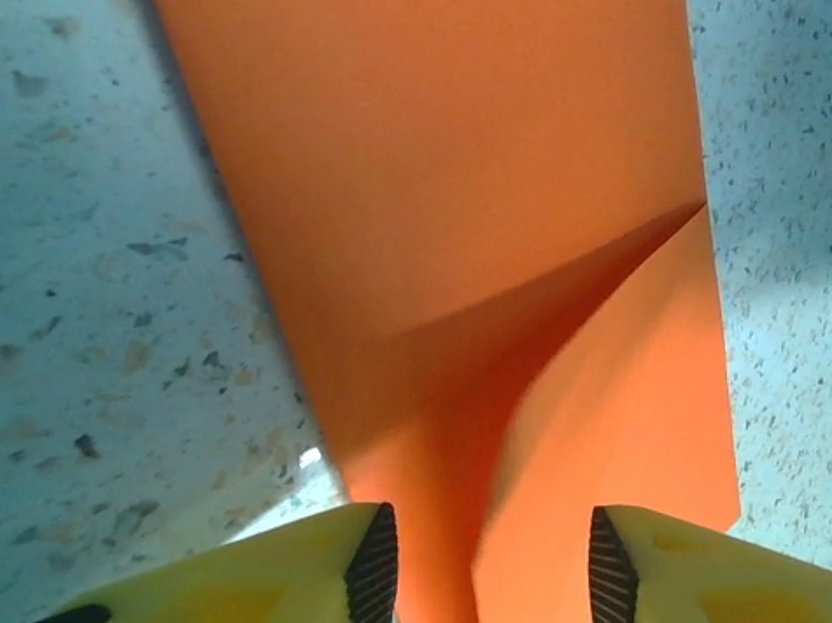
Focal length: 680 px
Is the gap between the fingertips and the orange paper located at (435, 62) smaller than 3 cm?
no
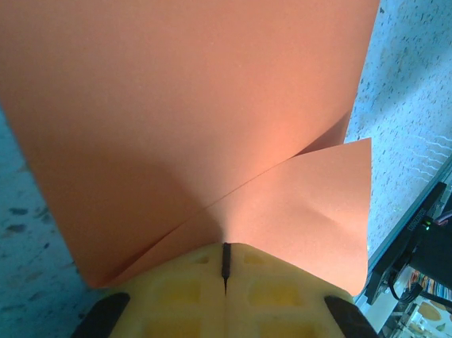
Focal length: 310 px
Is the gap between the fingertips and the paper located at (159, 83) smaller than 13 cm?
yes
